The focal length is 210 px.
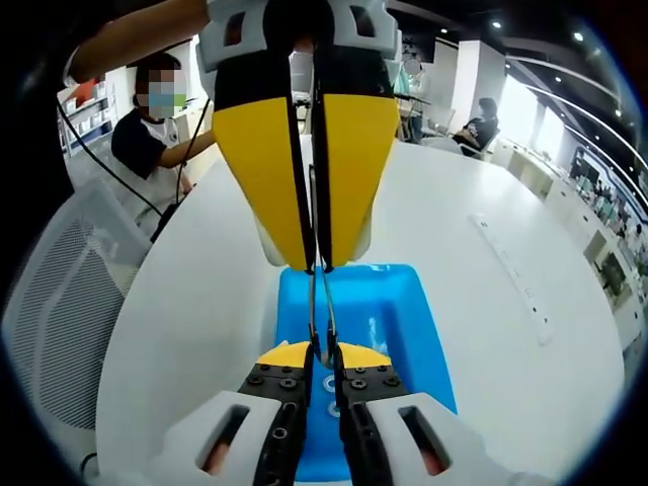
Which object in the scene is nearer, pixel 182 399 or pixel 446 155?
pixel 182 399

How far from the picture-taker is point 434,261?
0.27 metres

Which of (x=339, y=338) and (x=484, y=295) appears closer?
(x=339, y=338)

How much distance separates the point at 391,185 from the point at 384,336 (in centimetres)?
31.8

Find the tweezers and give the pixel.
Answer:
(312, 302)

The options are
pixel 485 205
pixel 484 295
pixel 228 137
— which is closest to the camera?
pixel 228 137

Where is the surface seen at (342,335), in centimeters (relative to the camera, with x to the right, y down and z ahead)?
(1.6, 8.3, 19.0)

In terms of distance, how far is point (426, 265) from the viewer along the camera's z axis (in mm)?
261

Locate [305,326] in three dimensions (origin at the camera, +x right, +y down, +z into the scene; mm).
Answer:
(-19, 75, 194)

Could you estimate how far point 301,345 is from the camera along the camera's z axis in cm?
10.1

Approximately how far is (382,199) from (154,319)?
0.39 m

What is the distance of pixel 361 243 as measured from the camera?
0.06m

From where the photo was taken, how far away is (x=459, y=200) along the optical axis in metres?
0.40

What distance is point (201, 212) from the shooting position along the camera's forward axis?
12.78 inches

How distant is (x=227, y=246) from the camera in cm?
26.9

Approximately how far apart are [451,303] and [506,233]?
275 mm

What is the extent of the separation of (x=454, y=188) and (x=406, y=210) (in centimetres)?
21.0

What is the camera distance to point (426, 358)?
142 millimetres

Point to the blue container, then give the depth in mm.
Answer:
[405, 324], 183 mm
